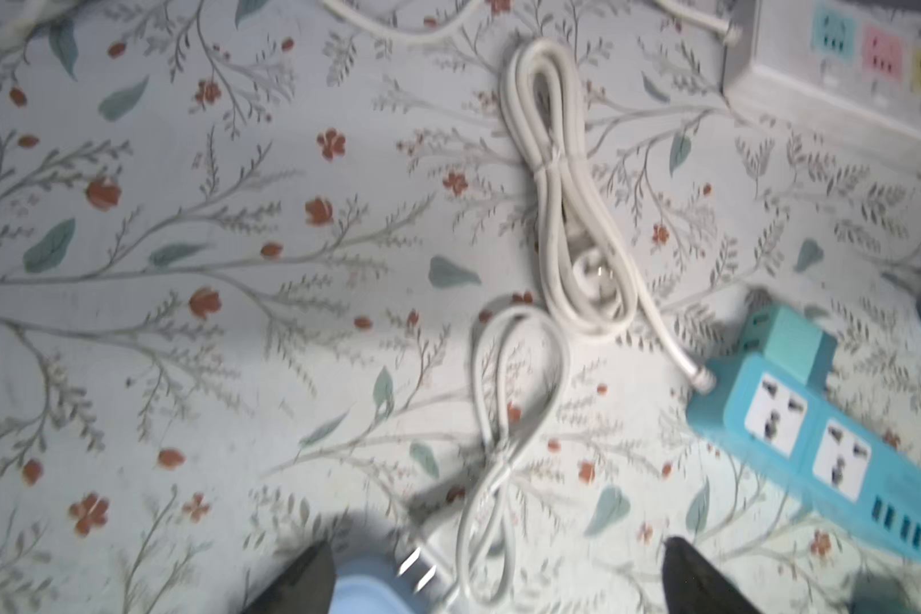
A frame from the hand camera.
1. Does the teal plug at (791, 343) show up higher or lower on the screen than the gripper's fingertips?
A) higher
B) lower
A
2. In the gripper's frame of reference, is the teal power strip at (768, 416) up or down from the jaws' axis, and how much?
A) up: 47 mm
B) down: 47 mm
B
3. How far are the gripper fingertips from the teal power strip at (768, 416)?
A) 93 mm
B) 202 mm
B
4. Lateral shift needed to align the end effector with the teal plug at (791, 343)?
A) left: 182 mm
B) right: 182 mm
B
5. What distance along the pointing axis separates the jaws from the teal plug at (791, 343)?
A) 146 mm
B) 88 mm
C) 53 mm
A
